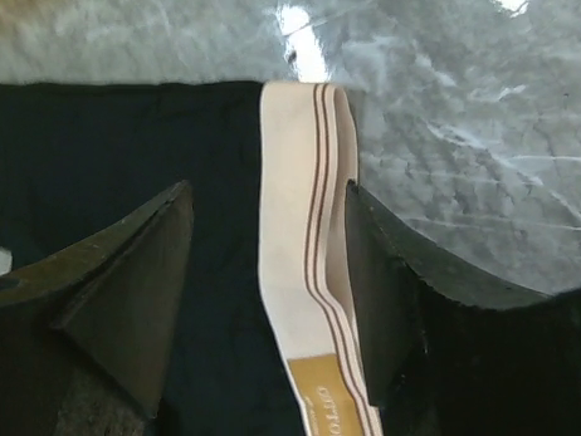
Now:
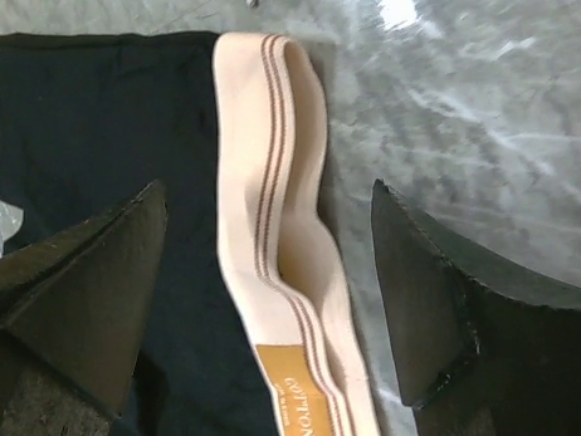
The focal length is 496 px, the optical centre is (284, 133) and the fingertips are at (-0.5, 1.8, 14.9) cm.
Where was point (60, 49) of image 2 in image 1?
[97, 96]
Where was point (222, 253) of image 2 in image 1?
[262, 273]
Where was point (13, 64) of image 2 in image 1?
[34, 112]
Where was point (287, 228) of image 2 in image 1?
[332, 244]
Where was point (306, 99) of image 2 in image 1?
[344, 136]
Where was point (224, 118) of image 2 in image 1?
[267, 154]
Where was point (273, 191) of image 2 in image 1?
[320, 214]
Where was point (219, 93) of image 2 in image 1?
[263, 133]
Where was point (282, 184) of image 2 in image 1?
[328, 207]
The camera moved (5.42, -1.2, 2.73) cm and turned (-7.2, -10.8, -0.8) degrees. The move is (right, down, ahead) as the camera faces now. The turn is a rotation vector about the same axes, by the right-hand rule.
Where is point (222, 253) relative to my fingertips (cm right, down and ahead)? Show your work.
Match in image 1: (262, 273)
Lens distortion: small
Without the rotation = (262, 273) rotated by (7.2, 10.8, 0.8) degrees = (354, 209)
Disparity in x = 354 - 222 = 132 px
Pixels from centre = 354 - 284 = 70 px
Depth = (focal length * move right - pixels from centre * move ahead) / disparity = (496 * 5.42 - 70 * 2.73) / 132 = (2688.32 - 191.1) / 132 = 2497.22 / 132 = 18.9 cm
Right of the camera = (x - centre x) * depth / focal length = (222 - 284) * 18.9 / 496 = -2.4 cm
Down from the camera = (y - centre y) * depth / focal length = (253 - 133) * 18.9 / 496 = 4.6 cm
From the fingertips = (right, down, depth) - fingertips = (-2.4, 4.6, 18.9) - (-0.5, 1.8, 14.9) = (-1.9, 2.8, 4.0) cm
Is that point where the fingertips would close? no
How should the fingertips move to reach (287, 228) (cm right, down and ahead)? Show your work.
Match in image 1: (332, 244)
Lens distortion: small
Without the rotation = (332, 244) rotated by (7.2, 10.8, 0.8) degrees = (426, 184)
Disparity in x = 426 - 287 = 139 px
Pixels from centre = 426 - 284 = 142 px
Depth = (focal length * move right - pixels from centre * move ahead) / disparity = (496 * 5.42 - 142 * 2.73) / 139 = (2688.32 - 387.66) / 139 = 2300.66 / 139 = 16.6 cm
Right of the camera = (x - centre x) * depth / focal length = (287 - 284) * 16.6 / 496 = 0.1 cm
Down from the camera = (y - centre y) * depth / focal length = (228 - 133) * 16.6 / 496 = 3.2 cm
From the fingertips = (right, down, depth) - fingertips = (0.1, 3.2, 16.6) - (-0.5, 1.8, 14.9) = (0.6, 1.4, 1.7) cm
Is that point where the fingertips would close? no
